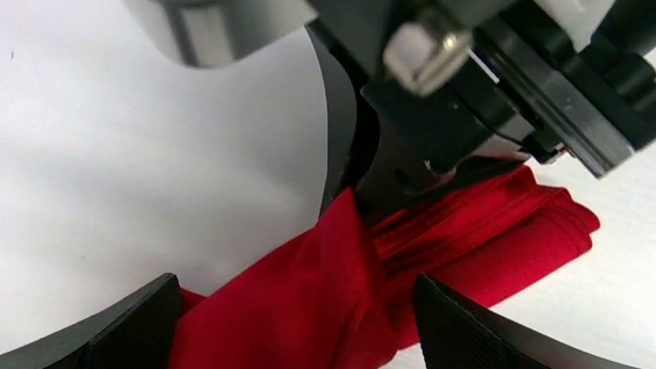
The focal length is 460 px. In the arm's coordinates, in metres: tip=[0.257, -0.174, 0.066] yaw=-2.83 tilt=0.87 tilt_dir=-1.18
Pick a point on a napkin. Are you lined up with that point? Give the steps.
Napkin: at (280, 346)
Spot straight below the gripper: (300, 281)
Gap right in the picture ≈ -0.006 m
Gap up in the picture ≈ -0.022 m
Picture right, in the arm's axes = (cos(yaw), sin(yaw)) = (cos(-2.83), sin(-2.83)) = (-0.952, -0.307)
Picture up, in the arm's axes = (-sin(yaw), cos(yaw)) = (0.307, -0.952)
Move = gap right × picture right + gap up × picture up = -0.006 × (-0.952, -0.307) + (-0.022) × (0.307, -0.952) = (-0.001, 0.023) m
Goal = tip + move = (0.257, -0.174) + (-0.001, 0.023) = (0.256, -0.151) m
Length of the move = √((-0.001)² + 0.023²) = 0.023 m
Lined up (within 0.02 m)? 0.023 ≥ 0.02, so no
